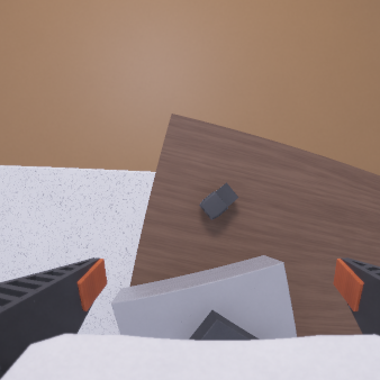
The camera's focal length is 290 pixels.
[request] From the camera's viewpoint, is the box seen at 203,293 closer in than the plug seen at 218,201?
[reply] Yes.
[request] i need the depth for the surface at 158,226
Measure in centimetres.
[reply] Looking through the camera, the surface at 158,226 is about 28.4cm away.
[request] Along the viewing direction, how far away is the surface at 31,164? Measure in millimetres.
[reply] The camera sees the surface at 31,164 at a depth of 1004mm.
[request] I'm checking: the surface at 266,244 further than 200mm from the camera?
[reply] Yes.
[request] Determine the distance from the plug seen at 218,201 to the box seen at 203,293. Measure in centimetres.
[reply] As the crow flies, the plug seen at 218,201 to the box seen at 203,293 is 8.9cm.
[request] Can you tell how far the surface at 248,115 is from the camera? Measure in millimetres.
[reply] The distance from the camera to the surface at 248,115 is 1084mm.
